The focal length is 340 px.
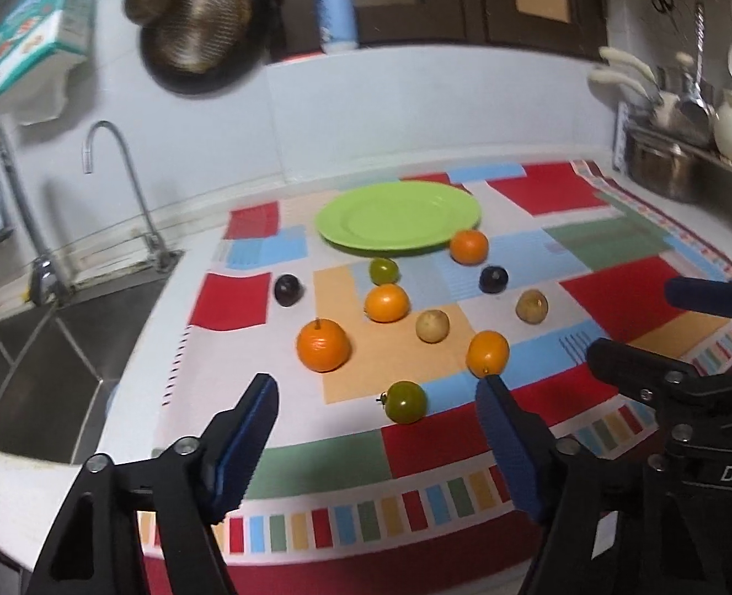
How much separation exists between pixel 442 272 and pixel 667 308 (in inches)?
9.81

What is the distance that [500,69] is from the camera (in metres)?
0.462

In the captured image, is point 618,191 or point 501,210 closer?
point 501,210

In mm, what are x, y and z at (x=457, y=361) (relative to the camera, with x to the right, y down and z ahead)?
(69, 49, 245)

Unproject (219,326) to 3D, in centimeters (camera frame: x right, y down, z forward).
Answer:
(-14.4, 2.9, 31.1)

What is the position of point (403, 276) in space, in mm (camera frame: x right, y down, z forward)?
(38, -22, 345)

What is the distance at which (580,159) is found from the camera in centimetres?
56.0

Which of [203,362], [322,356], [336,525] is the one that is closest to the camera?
[336,525]

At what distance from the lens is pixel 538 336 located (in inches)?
9.87

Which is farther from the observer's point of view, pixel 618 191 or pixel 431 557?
pixel 618 191

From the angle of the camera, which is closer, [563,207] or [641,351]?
[641,351]

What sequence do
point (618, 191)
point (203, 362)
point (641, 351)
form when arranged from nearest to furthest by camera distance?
point (641, 351) → point (203, 362) → point (618, 191)

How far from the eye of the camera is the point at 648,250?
0.325m

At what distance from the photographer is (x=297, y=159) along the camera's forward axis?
517mm

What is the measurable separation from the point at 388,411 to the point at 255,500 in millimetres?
102

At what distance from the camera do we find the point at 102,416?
478 mm

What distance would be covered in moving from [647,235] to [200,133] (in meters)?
0.702

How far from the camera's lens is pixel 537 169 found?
54.7 centimetres

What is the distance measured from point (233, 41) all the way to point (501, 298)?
48.3 cm

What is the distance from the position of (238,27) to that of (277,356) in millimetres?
444

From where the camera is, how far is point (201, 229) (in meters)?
0.537

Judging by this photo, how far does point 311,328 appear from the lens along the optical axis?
246 millimetres

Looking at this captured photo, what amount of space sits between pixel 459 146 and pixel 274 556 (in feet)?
2.019
